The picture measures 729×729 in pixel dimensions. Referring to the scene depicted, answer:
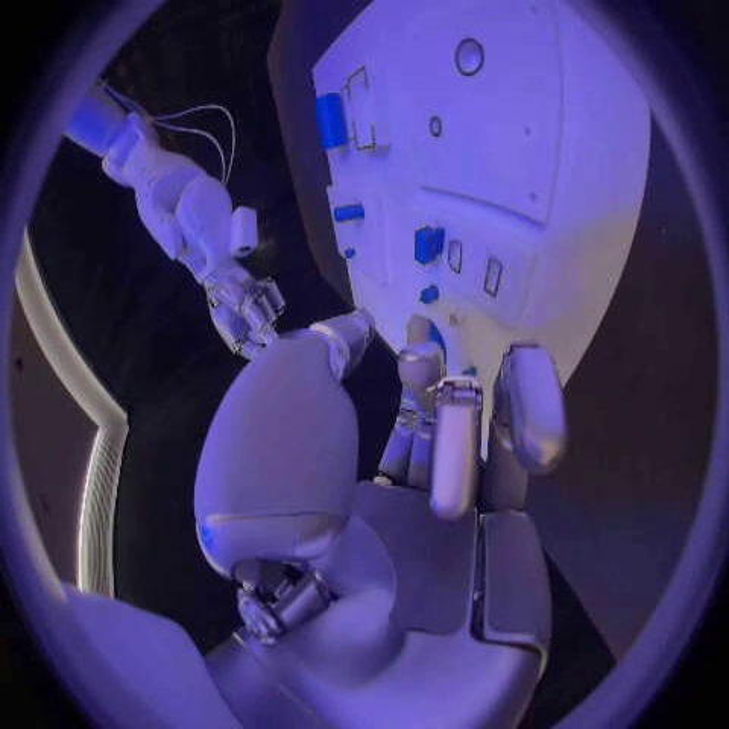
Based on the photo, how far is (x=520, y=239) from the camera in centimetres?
10.3

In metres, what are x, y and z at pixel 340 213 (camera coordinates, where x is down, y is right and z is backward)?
(-0.149, -0.035, -0.229)

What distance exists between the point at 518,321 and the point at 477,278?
1.68 inches

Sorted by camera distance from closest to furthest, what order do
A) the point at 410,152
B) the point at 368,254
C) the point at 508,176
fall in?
the point at 508,176, the point at 410,152, the point at 368,254

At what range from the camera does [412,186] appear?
0.541 feet

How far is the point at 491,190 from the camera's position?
0.332 ft

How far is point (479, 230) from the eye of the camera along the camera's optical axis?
12.8cm

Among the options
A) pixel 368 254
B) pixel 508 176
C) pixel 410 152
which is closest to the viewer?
pixel 508 176

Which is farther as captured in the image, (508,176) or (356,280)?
(356,280)

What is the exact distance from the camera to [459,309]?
18.8 cm

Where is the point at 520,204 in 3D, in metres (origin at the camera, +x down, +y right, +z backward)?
(-0.077, 0.091, -0.089)

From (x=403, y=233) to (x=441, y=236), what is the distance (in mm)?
63

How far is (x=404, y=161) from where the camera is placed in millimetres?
157

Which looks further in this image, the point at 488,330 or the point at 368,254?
the point at 368,254

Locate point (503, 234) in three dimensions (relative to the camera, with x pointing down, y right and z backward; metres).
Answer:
(-0.071, 0.093, -0.113)

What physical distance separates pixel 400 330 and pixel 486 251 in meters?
0.195

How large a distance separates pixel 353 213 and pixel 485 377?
0.727ft

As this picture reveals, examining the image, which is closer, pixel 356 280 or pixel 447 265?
pixel 447 265

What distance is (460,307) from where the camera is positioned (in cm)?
18.5

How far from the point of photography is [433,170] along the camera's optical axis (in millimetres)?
132

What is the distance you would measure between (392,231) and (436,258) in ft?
0.234

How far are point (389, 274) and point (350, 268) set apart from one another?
14.7cm

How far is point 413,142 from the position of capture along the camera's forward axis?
0.447 ft
